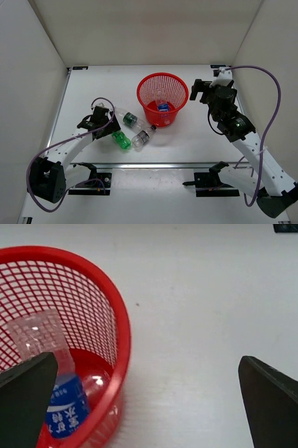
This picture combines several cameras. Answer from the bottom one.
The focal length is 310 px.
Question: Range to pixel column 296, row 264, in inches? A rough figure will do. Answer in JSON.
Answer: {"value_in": 23}

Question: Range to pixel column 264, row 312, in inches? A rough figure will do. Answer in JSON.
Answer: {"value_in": 21}

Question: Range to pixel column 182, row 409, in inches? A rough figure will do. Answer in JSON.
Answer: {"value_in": 18}

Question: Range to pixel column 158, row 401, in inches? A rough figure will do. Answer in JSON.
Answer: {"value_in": 19}

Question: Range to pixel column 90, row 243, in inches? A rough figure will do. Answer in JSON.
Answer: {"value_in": 26}

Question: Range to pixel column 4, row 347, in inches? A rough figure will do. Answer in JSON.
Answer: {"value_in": 17}

